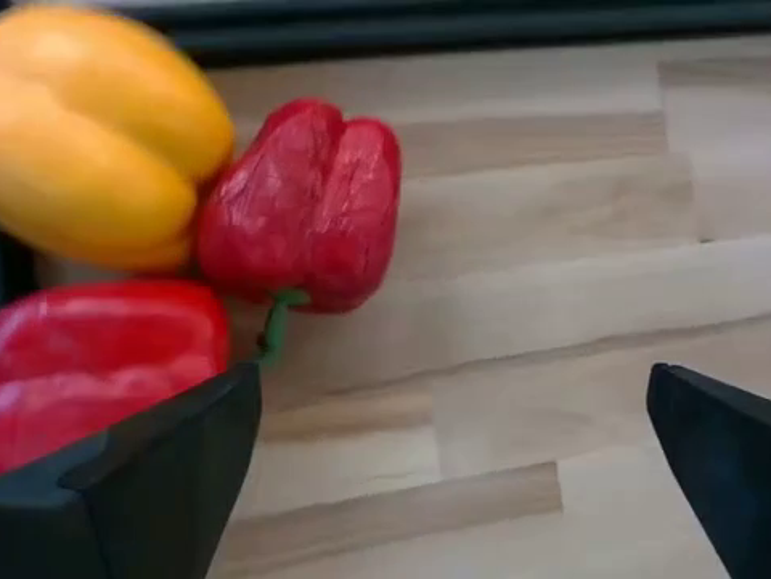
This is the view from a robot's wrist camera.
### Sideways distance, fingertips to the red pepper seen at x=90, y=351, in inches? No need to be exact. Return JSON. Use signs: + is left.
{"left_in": 4}

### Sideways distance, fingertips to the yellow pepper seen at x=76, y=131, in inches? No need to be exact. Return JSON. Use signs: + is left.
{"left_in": 4}

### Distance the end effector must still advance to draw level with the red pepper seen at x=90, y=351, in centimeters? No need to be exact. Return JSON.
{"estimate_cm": 3}

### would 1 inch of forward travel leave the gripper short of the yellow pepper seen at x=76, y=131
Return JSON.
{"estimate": true}

